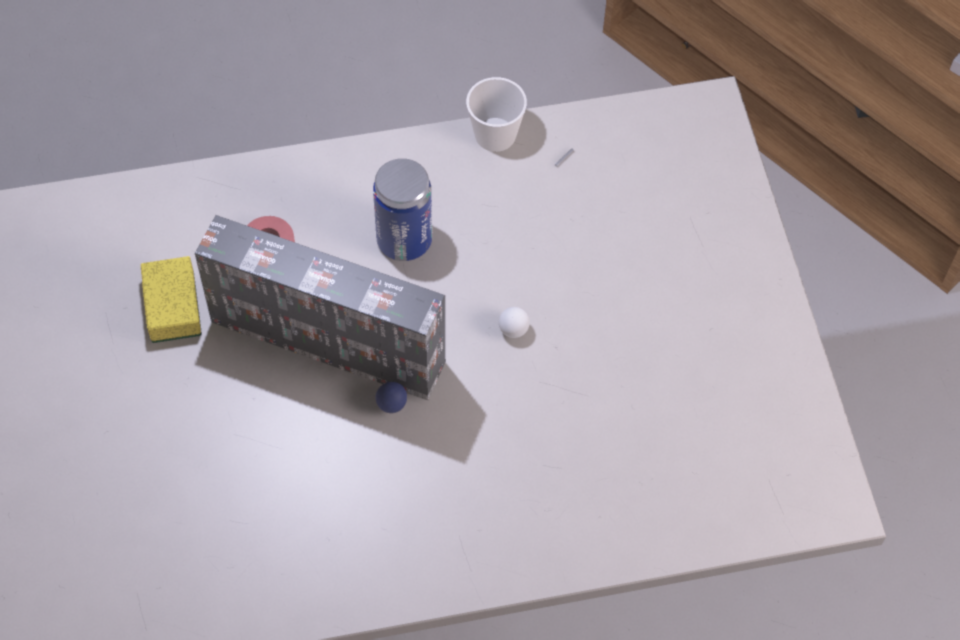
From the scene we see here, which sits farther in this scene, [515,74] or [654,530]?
[515,74]

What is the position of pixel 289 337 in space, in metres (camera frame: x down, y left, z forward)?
(0.022, 0.241, 2.283)

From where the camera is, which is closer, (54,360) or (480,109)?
(54,360)

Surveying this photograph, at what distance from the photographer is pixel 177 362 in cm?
230.7

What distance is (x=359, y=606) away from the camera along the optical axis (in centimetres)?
215.2

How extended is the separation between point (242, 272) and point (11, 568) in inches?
17.75

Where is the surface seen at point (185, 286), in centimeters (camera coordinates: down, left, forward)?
(-4.3, 37.8, 231.6)

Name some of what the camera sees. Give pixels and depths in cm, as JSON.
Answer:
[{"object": "jar", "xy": [403, 209], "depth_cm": 227.4}, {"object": "box", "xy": [323, 306], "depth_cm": 217.2}]

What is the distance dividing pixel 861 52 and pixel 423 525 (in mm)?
1492

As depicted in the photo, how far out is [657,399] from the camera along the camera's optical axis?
2.290 m

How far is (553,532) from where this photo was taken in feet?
7.220

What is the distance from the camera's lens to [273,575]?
2.169 metres

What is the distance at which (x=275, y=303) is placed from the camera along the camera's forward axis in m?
2.215

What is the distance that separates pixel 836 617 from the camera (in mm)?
3086

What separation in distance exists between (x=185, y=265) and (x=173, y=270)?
0.017 meters

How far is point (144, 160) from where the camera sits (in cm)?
352.0

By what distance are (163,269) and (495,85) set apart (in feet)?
1.677

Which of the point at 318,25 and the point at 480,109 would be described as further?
the point at 318,25
